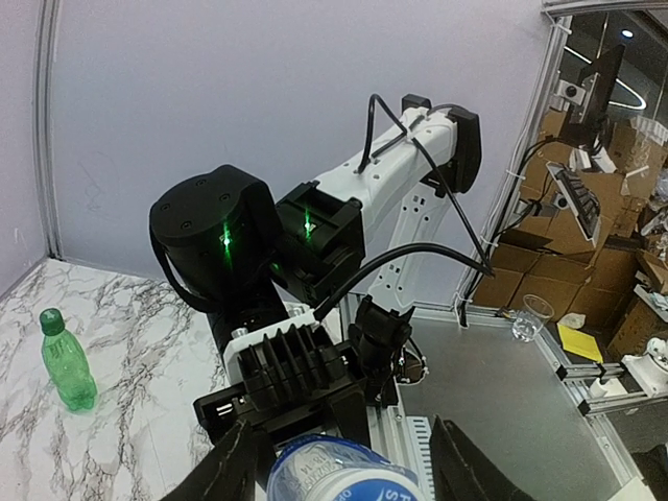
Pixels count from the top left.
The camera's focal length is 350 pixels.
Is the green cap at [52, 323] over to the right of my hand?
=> nope
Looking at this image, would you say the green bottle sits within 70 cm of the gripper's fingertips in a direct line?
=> yep
